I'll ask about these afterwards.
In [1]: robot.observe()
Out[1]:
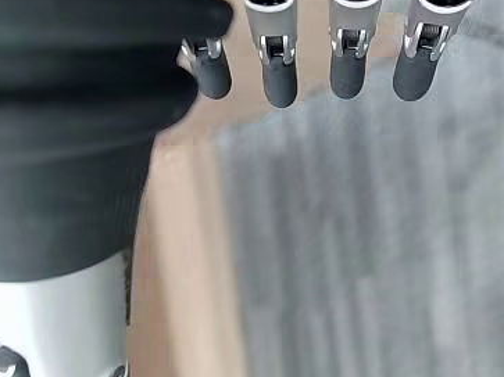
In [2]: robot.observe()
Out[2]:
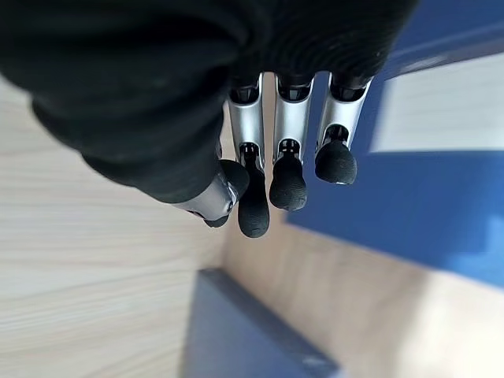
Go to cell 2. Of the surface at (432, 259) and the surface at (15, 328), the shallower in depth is the surface at (432, 259).
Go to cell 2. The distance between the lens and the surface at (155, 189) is 6.7 centimeters.
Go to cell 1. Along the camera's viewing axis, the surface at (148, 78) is 5.5 centimeters out.
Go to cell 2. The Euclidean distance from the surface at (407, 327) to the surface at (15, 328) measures 35.8 centimeters.
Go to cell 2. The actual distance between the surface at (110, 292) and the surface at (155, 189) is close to 28.4 centimeters.
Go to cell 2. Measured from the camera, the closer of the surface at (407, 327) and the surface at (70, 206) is the surface at (407, 327).
